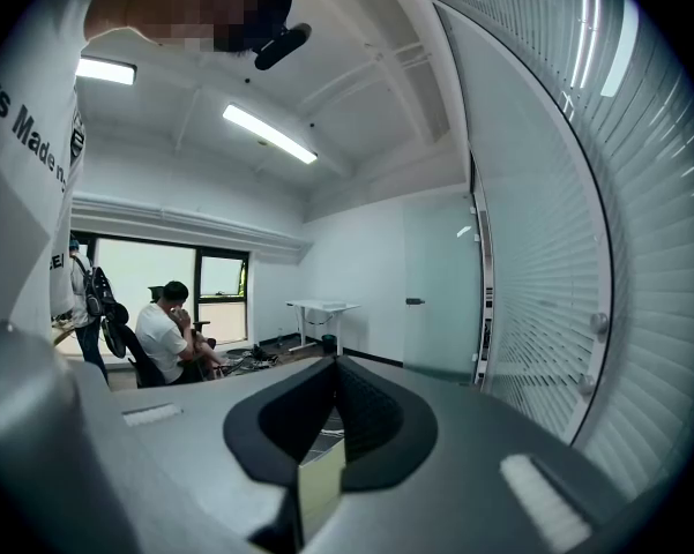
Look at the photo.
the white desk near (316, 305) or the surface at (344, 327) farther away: the surface at (344, 327)
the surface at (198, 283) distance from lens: 7.3 ft
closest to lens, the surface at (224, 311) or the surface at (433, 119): the surface at (433, 119)
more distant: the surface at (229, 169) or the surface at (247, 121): the surface at (229, 169)
